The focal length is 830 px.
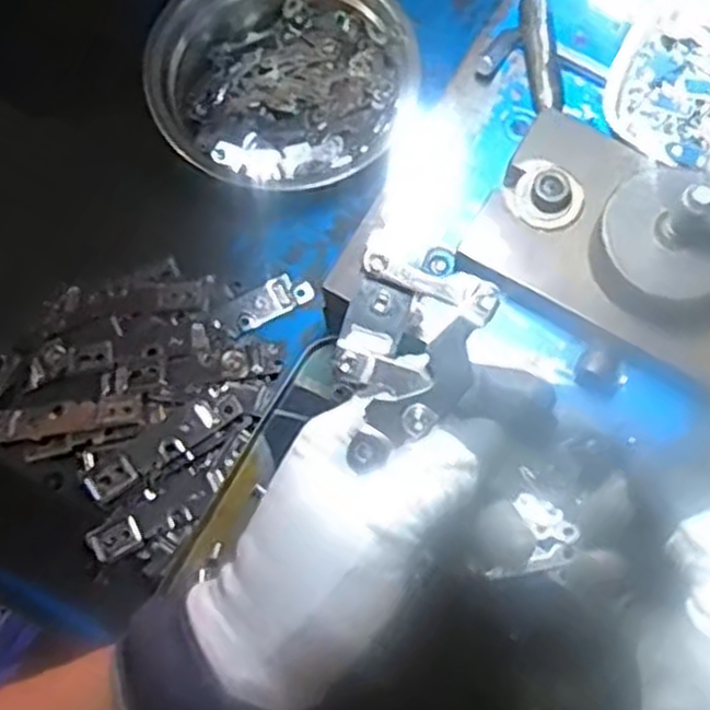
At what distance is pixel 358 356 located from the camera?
0.926 feet

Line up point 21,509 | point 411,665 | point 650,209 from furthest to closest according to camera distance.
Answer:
1. point 21,509
2. point 411,665
3. point 650,209

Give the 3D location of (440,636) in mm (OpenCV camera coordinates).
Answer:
(39, 128, 369)

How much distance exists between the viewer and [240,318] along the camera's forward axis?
473 millimetres

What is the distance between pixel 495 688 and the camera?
36.6cm

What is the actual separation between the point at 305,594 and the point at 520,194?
19.4cm

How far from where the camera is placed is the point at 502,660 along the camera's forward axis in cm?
36.8

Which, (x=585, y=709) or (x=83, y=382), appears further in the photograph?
(x=83, y=382)

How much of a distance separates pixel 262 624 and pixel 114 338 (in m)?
0.252

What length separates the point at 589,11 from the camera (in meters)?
0.403

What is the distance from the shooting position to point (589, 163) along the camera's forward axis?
0.362 metres

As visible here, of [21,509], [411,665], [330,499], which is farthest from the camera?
[21,509]

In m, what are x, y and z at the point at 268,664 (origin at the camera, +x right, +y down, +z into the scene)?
(-0.027, 0.098, 0.260)

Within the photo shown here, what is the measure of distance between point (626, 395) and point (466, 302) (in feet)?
0.345

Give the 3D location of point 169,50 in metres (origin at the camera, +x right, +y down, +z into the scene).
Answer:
(-0.104, -0.170, 0.484)

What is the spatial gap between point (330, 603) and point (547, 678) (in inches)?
6.21

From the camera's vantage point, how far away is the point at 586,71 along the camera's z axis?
0.392 metres

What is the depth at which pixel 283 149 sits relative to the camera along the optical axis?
1.573 feet

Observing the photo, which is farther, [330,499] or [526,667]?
[526,667]

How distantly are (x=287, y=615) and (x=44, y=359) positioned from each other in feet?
0.900

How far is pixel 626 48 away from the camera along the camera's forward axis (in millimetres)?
368

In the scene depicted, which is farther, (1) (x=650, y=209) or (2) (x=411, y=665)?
(2) (x=411, y=665)

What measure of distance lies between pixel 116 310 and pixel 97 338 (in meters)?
0.019
